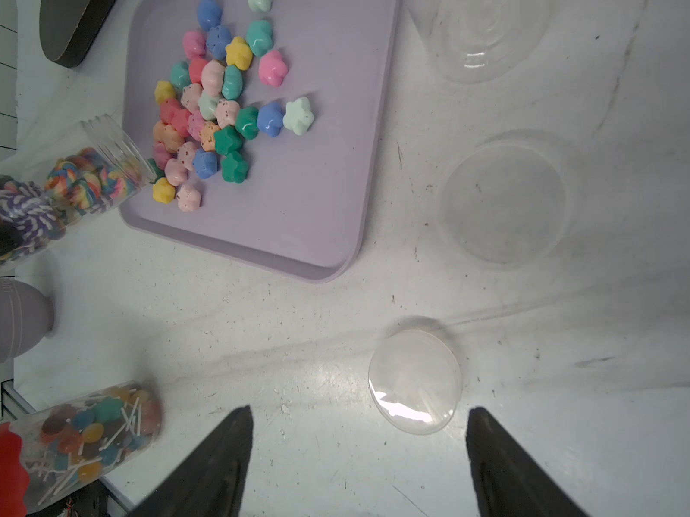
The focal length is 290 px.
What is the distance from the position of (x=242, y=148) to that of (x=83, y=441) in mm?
283

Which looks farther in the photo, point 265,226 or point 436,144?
point 265,226

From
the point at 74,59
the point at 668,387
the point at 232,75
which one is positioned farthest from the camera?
the point at 74,59

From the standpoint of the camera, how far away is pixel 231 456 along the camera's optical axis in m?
0.077

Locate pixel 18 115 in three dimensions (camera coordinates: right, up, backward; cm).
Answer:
(-56.8, 23.4, -53.2)

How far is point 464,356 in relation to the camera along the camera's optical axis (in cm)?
16.8

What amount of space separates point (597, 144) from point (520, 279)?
0.071 metres

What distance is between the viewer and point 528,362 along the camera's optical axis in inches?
5.97

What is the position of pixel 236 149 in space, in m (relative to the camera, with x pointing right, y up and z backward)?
(-0.089, 0.085, -0.246)

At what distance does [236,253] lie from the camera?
252 mm

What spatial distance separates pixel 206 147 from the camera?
0.254 m

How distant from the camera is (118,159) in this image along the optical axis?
231 mm

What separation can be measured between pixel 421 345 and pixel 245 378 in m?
0.166

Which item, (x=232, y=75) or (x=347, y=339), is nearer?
(x=347, y=339)

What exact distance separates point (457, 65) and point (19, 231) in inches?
11.81

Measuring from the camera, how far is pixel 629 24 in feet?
0.423

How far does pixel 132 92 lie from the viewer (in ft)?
1.067

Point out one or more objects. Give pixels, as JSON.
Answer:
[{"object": "clear lid", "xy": [415, 380]}]
